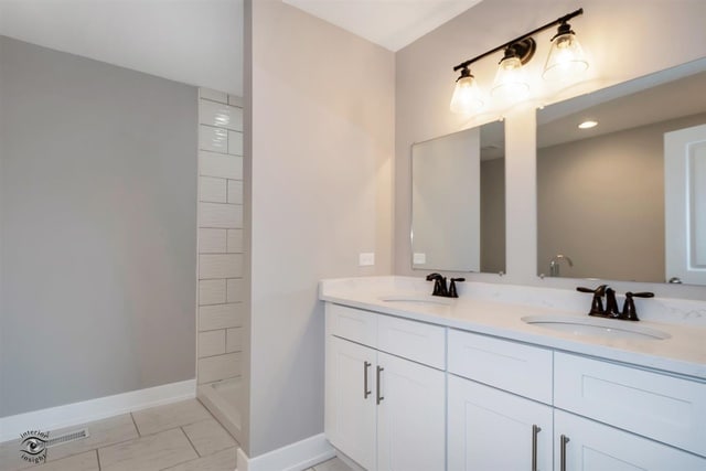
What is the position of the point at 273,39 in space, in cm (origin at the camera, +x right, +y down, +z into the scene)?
(-43, -105, 182)

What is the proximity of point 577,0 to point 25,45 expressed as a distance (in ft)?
10.5

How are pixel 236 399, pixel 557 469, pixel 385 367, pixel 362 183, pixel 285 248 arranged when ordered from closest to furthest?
1. pixel 557 469
2. pixel 385 367
3. pixel 285 248
4. pixel 362 183
5. pixel 236 399

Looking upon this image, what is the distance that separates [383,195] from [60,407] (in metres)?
2.58

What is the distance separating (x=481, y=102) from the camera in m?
1.86

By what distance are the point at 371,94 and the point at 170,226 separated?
6.11 ft

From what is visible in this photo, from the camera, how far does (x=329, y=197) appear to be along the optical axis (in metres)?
2.04

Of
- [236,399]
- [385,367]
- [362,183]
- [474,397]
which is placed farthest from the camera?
[236,399]

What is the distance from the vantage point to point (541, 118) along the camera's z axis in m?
1.63

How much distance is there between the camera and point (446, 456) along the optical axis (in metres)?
1.30

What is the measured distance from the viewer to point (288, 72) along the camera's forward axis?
1879 mm

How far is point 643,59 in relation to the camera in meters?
1.34

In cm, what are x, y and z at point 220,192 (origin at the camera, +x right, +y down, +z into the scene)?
(-116, -38, 298)

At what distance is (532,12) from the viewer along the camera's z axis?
5.44ft

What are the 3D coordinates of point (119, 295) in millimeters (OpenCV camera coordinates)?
(-1707, 436, 2490)

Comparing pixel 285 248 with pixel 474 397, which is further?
pixel 285 248

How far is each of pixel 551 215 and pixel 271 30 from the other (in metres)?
1.70

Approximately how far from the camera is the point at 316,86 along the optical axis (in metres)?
1.99

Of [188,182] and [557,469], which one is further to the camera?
[188,182]

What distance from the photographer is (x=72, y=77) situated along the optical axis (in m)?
2.37

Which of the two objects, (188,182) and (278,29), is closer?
(278,29)

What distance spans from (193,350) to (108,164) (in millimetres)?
1568

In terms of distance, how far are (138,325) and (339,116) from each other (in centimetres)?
213
